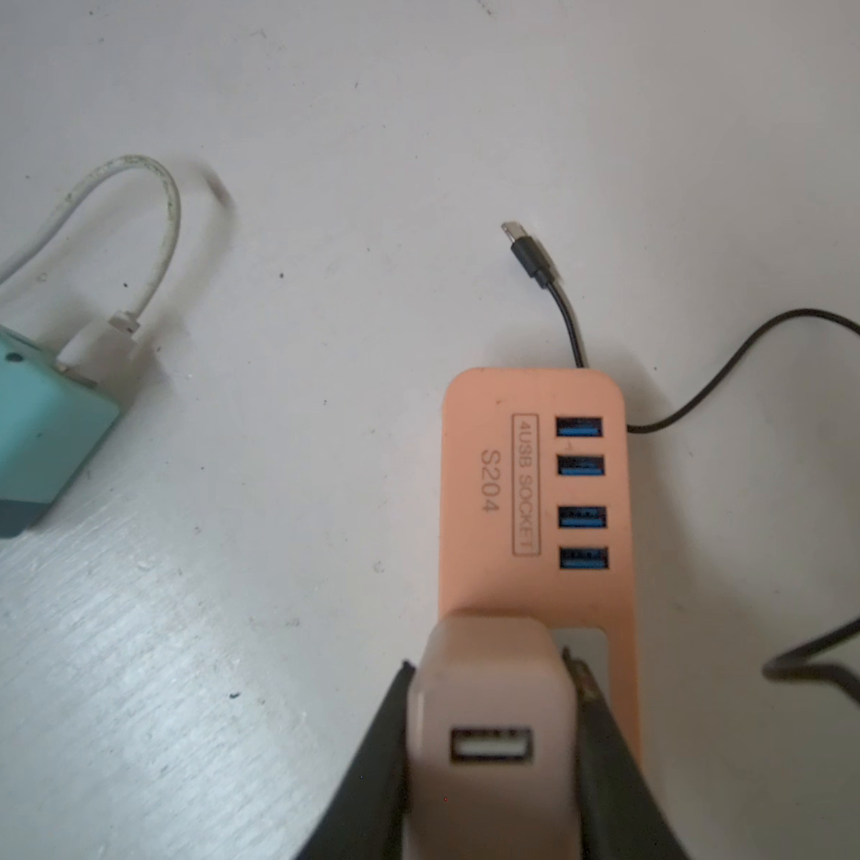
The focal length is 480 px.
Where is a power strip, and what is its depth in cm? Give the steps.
Pixel: (536, 547)
Edge pixels: (439, 567), (632, 561)
Span in pixels = √((632 − 439)² + (567 − 561)²) = 193 px
True span ≈ 4.8 cm
Depth = focal length × true span / span in pixels = 480 × 4.8 / 193 = 11.9 cm
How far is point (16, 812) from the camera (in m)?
0.13
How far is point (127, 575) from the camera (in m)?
0.14
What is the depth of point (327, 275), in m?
0.16
